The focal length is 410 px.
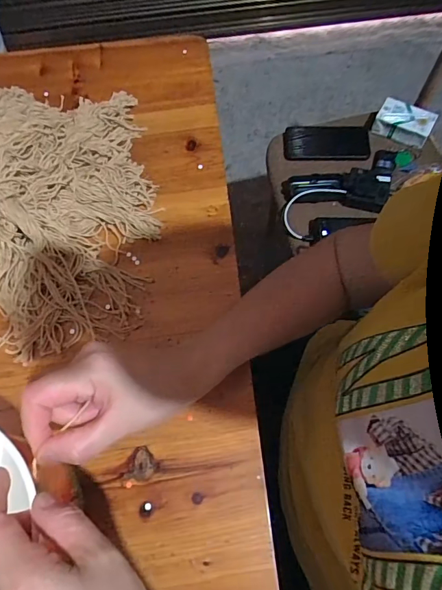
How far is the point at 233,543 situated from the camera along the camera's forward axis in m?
0.362

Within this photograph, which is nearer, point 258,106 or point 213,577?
point 213,577

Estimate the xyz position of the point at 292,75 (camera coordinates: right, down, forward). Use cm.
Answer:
(25.3, -77.2, 143.5)

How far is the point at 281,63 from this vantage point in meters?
1.478

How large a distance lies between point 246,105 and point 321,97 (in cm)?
26.5

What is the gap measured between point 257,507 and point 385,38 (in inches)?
67.38

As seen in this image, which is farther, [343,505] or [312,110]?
[312,110]

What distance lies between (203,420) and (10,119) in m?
0.401

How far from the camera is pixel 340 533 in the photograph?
33.6 centimetres

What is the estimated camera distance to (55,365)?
1.361 ft

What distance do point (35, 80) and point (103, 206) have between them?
0.764 feet

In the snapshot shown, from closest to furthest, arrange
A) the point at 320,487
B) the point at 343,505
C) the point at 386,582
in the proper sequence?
the point at 386,582
the point at 343,505
the point at 320,487

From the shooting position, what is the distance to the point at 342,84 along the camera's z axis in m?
1.419

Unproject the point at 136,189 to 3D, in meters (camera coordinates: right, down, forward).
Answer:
(-0.097, -0.120, 0.466)

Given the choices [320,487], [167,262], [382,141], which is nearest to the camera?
[320,487]

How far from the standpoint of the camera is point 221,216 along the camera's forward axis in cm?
46.6

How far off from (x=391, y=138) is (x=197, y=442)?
2.424 feet

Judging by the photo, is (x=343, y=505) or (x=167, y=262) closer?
(x=343, y=505)

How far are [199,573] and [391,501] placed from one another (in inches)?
7.34

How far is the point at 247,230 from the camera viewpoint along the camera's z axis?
48.00 inches

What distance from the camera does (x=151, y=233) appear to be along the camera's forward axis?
1.482ft

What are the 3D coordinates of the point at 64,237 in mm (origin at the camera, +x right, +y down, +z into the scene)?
(-168, -62, 441)

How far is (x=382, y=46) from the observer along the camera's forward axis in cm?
148.7
